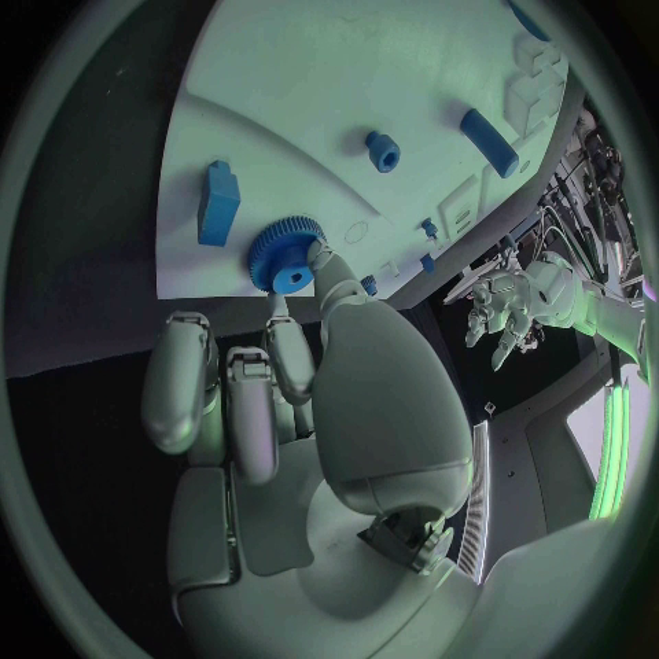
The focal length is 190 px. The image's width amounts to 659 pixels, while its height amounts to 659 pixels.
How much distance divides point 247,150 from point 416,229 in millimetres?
193

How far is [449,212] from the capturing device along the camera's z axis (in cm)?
16.8

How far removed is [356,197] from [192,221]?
10.5 centimetres

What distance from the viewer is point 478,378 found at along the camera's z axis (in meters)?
2.184

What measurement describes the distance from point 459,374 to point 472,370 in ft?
0.729

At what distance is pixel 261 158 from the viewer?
7.1 cm

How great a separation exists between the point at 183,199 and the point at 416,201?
177 mm

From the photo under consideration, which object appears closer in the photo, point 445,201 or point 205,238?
point 205,238

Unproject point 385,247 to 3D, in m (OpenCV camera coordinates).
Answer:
(0.069, -0.074, 0.197)

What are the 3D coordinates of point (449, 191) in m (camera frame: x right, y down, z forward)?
(0.129, -0.114, 0.146)

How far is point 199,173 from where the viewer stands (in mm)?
62

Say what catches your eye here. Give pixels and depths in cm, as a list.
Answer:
- blue gear [284, 256]: 11.8 cm

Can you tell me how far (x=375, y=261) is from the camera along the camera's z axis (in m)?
0.218

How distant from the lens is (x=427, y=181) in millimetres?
115

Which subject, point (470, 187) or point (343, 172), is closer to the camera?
point (343, 172)

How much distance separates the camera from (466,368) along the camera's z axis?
229.6 cm

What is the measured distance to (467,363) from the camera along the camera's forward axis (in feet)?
7.470

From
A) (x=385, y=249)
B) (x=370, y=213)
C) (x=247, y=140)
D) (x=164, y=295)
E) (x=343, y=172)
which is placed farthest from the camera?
(x=385, y=249)
